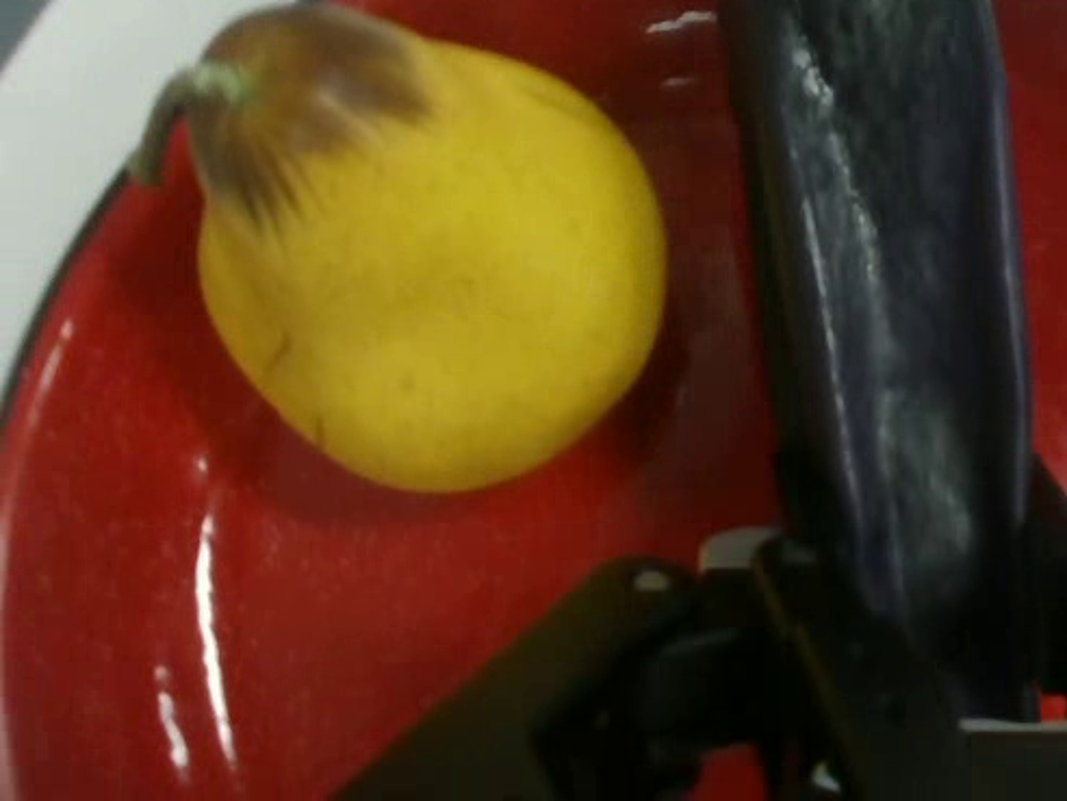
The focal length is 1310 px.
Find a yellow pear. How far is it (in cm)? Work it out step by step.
Pixel: (423, 283)
Edges: (220, 33), (595, 425)
Size in pixels = sqrt((595 - 220)**2 + (425 - 33)**2) = 542 px
Physical size ~ 8.4 cm
Distance = focal length * physical size / size in pixels = 1310 * 8.4 / 542 = 20.3 cm
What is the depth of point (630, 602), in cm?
13.1
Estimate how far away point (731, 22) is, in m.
0.160
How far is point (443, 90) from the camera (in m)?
0.195
